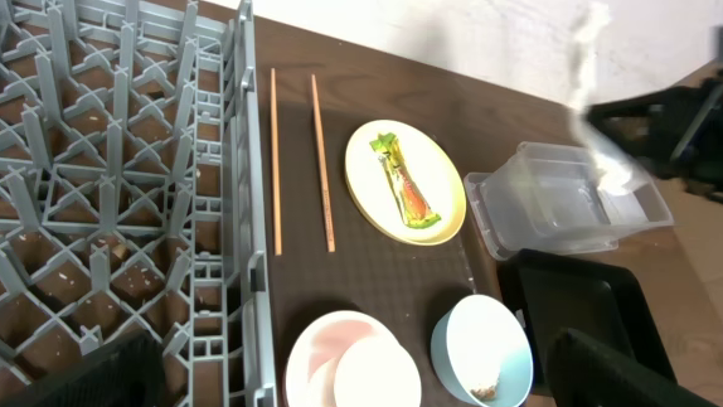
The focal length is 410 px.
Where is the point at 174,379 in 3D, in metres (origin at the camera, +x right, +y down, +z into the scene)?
(-0.151, 0.142, 0.322)

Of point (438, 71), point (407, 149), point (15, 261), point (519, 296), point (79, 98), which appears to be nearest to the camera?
point (15, 261)

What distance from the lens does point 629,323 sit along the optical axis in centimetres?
64.2

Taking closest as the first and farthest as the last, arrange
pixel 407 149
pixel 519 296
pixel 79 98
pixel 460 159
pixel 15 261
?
pixel 15 261, pixel 79 98, pixel 519 296, pixel 407 149, pixel 460 159

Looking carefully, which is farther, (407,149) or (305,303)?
(407,149)

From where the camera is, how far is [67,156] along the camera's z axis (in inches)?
13.83

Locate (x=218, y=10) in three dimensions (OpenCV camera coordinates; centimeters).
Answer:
(-19.2, -25.9, 54.3)

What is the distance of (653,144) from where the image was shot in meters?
0.32

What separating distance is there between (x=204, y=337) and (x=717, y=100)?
43.5 cm

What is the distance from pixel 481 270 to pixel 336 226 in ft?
0.71

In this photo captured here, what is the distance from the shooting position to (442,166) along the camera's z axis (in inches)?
23.23

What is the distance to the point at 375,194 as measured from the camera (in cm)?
52.0

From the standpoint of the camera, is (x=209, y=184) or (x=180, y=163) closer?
(x=180, y=163)

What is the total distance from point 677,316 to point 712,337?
9.6cm

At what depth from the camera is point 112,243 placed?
13.53 inches

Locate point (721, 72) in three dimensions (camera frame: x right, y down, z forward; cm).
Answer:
(26.8, -9.8, 31.2)

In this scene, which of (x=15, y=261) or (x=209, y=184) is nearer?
(x=15, y=261)

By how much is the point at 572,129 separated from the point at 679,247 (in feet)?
1.10

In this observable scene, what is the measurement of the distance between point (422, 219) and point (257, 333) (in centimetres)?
30.1

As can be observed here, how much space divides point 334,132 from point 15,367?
0.39 meters

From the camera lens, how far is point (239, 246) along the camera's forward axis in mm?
345

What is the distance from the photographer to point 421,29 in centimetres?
65.1

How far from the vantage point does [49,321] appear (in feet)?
0.95
